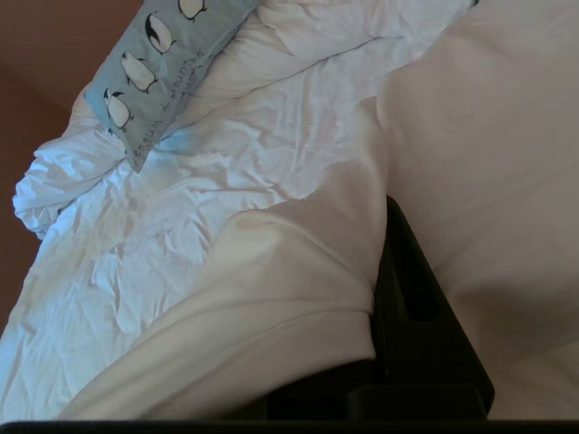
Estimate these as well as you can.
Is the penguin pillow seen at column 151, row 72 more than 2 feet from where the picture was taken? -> Yes
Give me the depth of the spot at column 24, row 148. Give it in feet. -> 7.9 feet
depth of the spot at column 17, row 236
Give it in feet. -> 7.2 feet
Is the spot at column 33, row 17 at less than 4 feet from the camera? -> No
